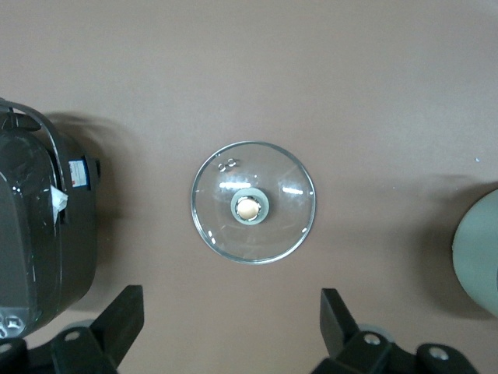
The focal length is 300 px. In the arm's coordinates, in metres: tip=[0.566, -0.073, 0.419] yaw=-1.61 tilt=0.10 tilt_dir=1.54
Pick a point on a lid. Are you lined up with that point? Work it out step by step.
Lid: pixel (253, 202)
Spot straight below the gripper: (267, 205)
Gap right in the image ≈ -0.023 m
Gap up in the image ≈ 0.008 m
Image right, in the arm's axes = (cos(yaw), sin(yaw)) = (cos(-1.61), sin(-1.61)) = (-0.039, -0.999)
Image up, in the arm's axes = (-sin(yaw), cos(yaw)) = (0.999, -0.039)
Move = gap right * image right + gap up * image up = -0.023 * (-0.039, -0.999) + 0.008 * (0.999, -0.039) = (0.009, 0.023) m
Target = tip + move = (0.566, -0.073) + (0.009, 0.023) = (0.575, -0.050) m
Length of the move = sqrt(0.009^2 + 0.023^2) = 0.025 m
Lined up (within 0.02 m)? 0.025 >= 0.02, so no
